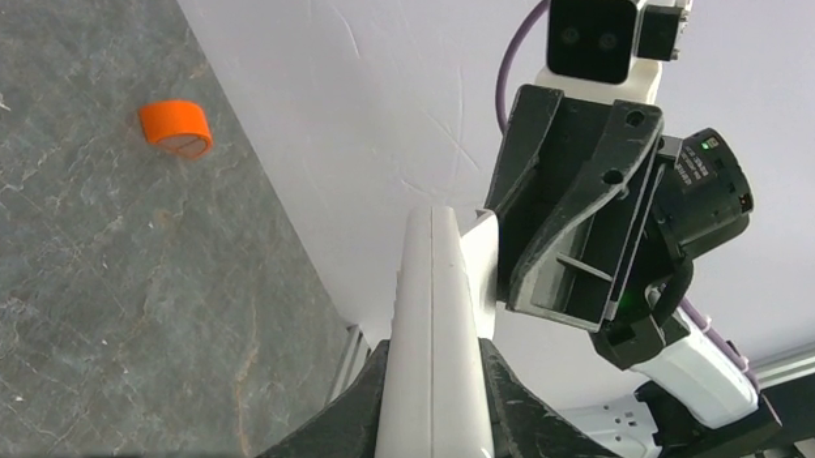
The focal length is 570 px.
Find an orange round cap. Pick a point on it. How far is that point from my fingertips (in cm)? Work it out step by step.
Where the fingertips would meet: pixel (439, 350), depth ≈ 14.9 cm
Orange round cap: pixel (174, 118), depth ≈ 49.3 cm
Ahead = object depth − fingertip depth = 49.3 − 14.9 = 34.4 cm
Right of the fingertips ≈ -23.7 cm
Down from the fingertips ≈ -16.1 cm
Total distance = √(ahead² + right² + down²) = √(34.4² + (-23.7)² + (-16.1)²) = 44.8 cm
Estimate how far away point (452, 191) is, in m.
0.76
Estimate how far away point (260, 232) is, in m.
0.64
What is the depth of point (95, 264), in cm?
37.7
